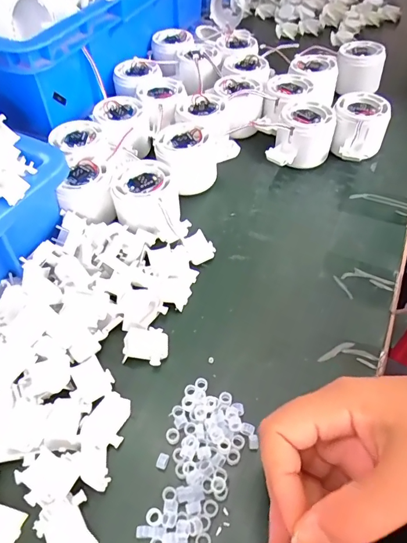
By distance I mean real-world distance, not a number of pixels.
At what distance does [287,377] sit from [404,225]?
198mm

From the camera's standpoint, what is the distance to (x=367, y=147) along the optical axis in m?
0.427

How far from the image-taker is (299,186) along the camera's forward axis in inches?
16.93

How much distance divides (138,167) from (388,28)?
1.915 feet

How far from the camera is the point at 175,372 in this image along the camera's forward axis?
0.296 metres

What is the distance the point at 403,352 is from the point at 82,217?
788mm

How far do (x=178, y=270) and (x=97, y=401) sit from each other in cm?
12.4

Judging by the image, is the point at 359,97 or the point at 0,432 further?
the point at 359,97

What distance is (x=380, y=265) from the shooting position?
356 millimetres

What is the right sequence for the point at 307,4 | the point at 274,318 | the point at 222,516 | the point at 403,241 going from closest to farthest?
the point at 222,516 → the point at 274,318 → the point at 403,241 → the point at 307,4

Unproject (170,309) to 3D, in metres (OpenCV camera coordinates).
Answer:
(-0.027, 0.030, 0.327)

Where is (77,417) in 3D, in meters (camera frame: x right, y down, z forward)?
(-0.083, 0.096, 0.271)

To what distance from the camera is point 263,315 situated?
0.326m

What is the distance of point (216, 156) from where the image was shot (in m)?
0.418

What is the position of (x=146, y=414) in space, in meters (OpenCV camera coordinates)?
(-0.039, 0.096, 0.276)

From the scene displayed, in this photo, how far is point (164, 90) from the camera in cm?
46.0

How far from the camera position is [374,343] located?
0.307m

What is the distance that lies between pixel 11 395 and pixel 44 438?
0.127 feet

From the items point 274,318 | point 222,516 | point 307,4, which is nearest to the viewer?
point 222,516

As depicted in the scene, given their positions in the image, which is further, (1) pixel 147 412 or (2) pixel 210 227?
(2) pixel 210 227

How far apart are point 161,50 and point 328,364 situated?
1.488 feet

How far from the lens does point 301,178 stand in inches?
17.32

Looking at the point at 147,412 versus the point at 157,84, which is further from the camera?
the point at 157,84
